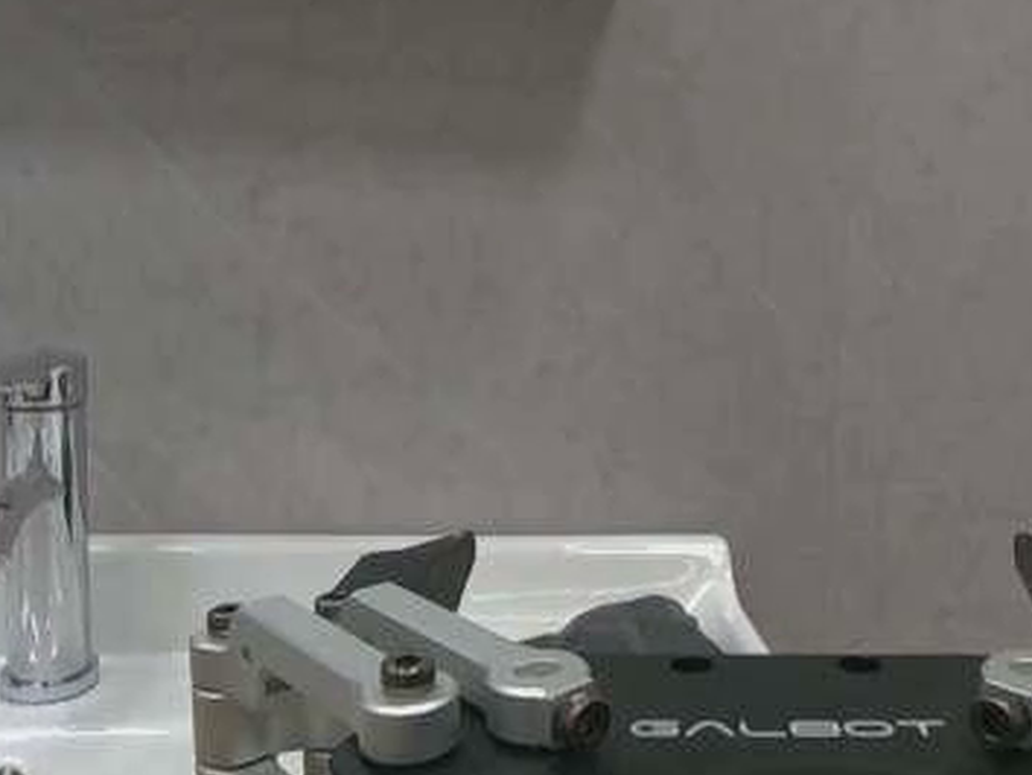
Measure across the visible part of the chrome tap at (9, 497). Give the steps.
Physical span ≈ 18.8 cm
Edges: (4, 364), (18, 701)
Span in the image = sqrt((18 - 4)^2 + (701 - 364)^2) = 337 px
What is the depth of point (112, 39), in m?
0.672
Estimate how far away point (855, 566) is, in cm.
79.4
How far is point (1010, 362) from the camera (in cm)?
80.2
